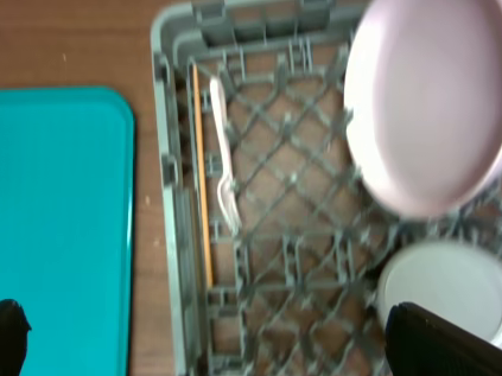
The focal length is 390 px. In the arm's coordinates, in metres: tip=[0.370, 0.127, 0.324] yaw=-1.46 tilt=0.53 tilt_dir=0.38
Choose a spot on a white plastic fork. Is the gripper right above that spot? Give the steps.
White plastic fork: at (226, 196)
Where the gripper would land: (253, 238)
Gap right in the picture: about -0.029 m
Gap up in the picture: about 0.045 m
Picture right, in the arm's axes = (cos(yaw), sin(yaw)) = (cos(-1.46), sin(-1.46)) = (0.111, -0.994)
Picture up, in the arm's axes = (-sin(yaw), cos(yaw)) = (0.994, 0.111)
Move = gap right * picture right + gap up * picture up = -0.029 * (0.111, -0.994) + 0.045 * (0.994, 0.111) = (0.042, 0.034) m
Goal = tip + move = (0.370, 0.127) + (0.042, 0.034) = (0.412, 0.161) m
Distance to move = sqrt(0.042^2 + 0.034^2) = 0.054 m
Lined up (within 0.02 m)? 0.054 >= 0.02, so no
